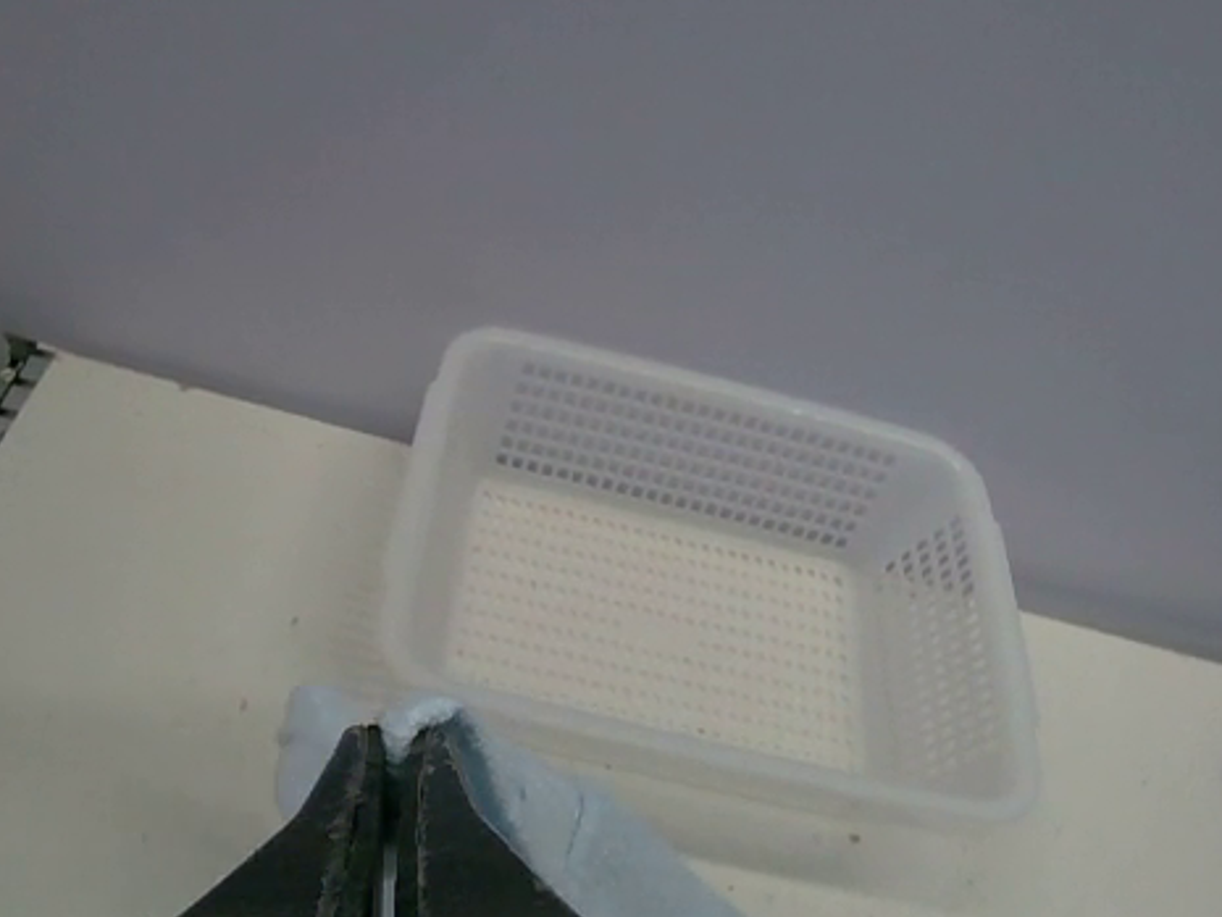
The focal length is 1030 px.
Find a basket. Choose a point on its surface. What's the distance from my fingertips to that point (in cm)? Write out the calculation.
Where the fingertips would meet: pixel (406, 737), depth ≈ 14.8 cm
Basket: pixel (729, 584), depth ≈ 68.0 cm
Ahead = object depth - fingertip depth = 68.0 - 14.8 = 53.2 cm
Right of the fingertips ≈ 18.4 cm
Down from the fingertips ≈ -1.4 cm
Distance = √(ahead² + right² + down²) = √(53.2² + 18.4² + (-1.4)²) = 56.3 cm
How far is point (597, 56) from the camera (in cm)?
49.4
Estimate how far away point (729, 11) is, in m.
0.47
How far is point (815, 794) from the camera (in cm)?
54.5
